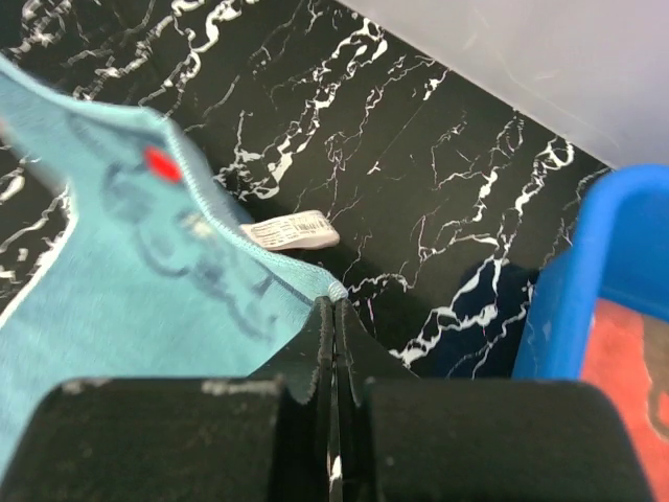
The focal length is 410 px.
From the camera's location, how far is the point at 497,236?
1.167ft

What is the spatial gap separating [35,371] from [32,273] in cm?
8.2

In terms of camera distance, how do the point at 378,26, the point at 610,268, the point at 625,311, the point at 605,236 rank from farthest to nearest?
the point at 378,26 → the point at 610,268 → the point at 625,311 → the point at 605,236

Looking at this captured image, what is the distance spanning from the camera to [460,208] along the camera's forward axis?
1.187ft

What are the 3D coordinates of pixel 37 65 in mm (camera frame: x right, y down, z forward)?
(-291, -183, 391)

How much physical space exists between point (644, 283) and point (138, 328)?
40.4 cm

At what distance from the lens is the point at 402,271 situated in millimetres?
347

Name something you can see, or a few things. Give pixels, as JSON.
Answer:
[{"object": "white label", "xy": [287, 233]}]

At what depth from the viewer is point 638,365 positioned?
27.8cm

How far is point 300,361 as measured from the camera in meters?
0.089

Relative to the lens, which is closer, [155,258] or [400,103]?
[155,258]

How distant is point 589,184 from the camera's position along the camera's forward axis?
36.9cm

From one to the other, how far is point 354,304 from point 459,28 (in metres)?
0.257

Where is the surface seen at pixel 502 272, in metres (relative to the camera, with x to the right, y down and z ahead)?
(0.140, 0.014, 0.348)

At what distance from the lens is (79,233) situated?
342 mm

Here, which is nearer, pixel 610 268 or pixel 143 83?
pixel 610 268

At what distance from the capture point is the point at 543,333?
0.263m
